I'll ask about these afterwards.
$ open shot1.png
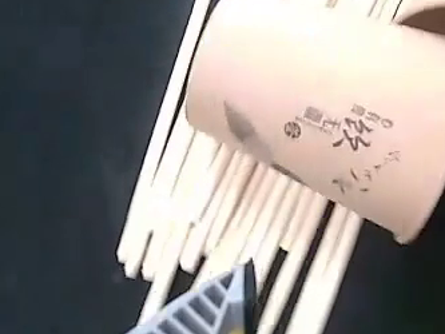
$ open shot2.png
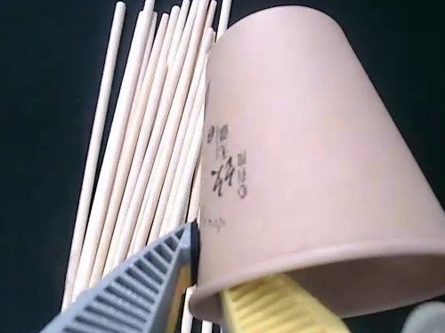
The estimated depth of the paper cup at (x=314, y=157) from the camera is 102 mm.
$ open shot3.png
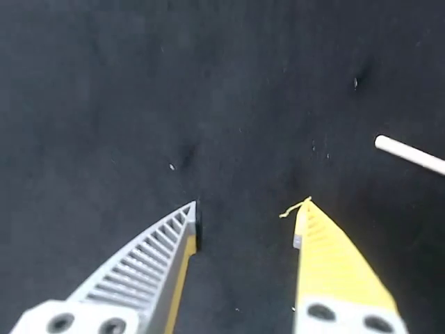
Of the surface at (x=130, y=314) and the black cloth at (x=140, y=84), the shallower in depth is the surface at (x=130, y=314).
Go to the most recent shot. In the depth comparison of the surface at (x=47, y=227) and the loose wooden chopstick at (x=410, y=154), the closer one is the loose wooden chopstick at (x=410, y=154).
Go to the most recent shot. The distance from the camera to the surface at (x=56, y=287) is 189 mm.
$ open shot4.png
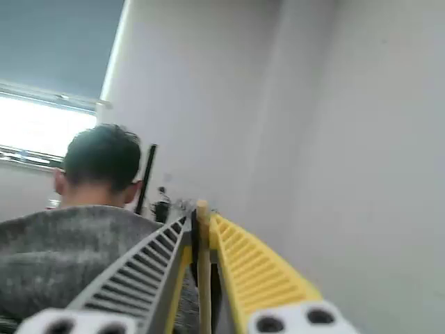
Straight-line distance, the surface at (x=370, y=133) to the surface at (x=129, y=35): 1388 mm.
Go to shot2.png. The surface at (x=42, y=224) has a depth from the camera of 241 mm.
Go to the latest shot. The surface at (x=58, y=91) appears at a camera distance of 1810 mm.
